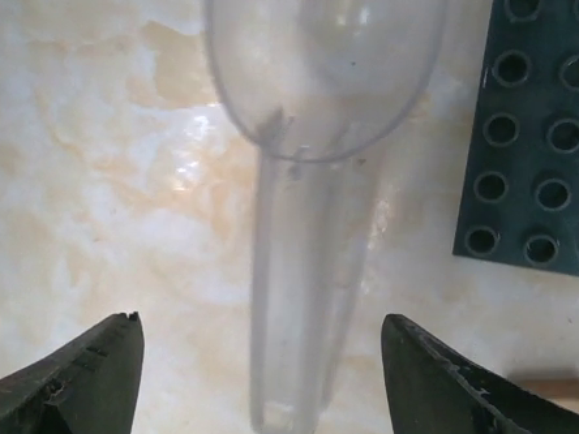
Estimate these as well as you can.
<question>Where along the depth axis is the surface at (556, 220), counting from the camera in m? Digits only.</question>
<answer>0.161</answer>
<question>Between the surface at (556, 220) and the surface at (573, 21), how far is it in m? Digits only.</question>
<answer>0.053</answer>
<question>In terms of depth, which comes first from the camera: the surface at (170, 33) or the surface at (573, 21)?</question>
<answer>surface at (573, 21)</answer>
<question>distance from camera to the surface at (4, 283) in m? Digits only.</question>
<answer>0.255</answer>
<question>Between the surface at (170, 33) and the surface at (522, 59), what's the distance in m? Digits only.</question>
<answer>0.113</answer>
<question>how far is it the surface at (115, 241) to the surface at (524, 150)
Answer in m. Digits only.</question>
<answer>0.154</answer>
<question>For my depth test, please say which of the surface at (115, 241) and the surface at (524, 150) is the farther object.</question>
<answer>surface at (115, 241)</answer>
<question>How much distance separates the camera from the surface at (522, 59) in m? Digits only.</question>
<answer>0.155</answer>
